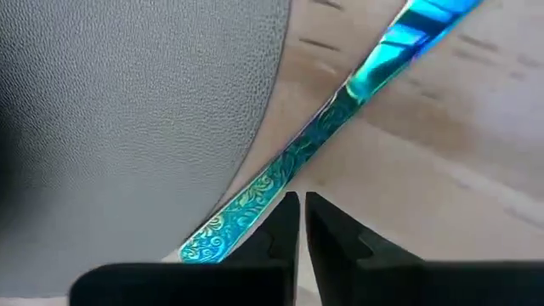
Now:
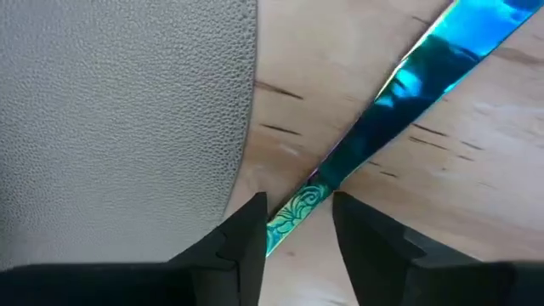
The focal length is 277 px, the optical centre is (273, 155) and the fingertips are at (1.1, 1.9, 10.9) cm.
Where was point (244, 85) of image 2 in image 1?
out of view
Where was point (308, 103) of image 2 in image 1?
[347, 14]
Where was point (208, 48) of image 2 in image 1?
out of view
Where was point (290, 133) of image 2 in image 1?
[327, 48]
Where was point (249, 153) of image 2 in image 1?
[285, 72]
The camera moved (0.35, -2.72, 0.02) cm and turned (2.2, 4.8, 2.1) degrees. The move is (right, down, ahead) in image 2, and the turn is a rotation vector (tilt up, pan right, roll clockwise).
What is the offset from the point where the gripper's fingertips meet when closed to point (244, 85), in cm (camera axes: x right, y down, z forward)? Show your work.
Match in image 1: out of view, so can't triangulate
Estimated depth ≈ 9.7 cm
Right of the camera = (x - centre x) × depth / focal length = (244 - 273) × 9.7 / 277 = -1.0 cm
Down from the camera = (y - centre y) × depth / focal length = (85 - 155) × 9.7 / 277 = -2.5 cm
Offset = (right, down, depth) - fingertips = (-1.0, -2.5, 9.7) - (1.1, 1.9, 10.9) = (-2.1, -4.4, -1.2) cm
Would the fingertips close on that exact spot? no
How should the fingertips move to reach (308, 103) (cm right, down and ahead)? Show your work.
Match in image 1: (347, 14)
Lens distortion: small
Without the rotation = (347, 14) rotated by (-2.2, -4.8, -2.1) degrees = (317, 27)
Shift in y = 27 - 103 = -76 px
Pixels from centre = 27 - 155 = -128 px
Depth = (focal length × move down - pixels from centre × move ahead) / shift = (277 × (-2.72) - (-128) × 0.02) / (-76) = (-753.44 - (-2.56)) / (-76) = -750.88 / (-76) = 9.9 cm
Right of the camera = (x - centre x) × depth / focal length = (308 - 273) × 9.9 / 277 = 1.3 cm
Down from the camera = (y - centre y) × depth / focal length = (103 - 155) × 9.9 / 277 = -1.9 cm
Offset = (right, down, depth) - fingertips = (1.3, -1.9, 9.9) - (1.1, 1.9, 10.9) = (0.2, -3.8, -1.0) cm
Would the fingertips close on that exact spot? no
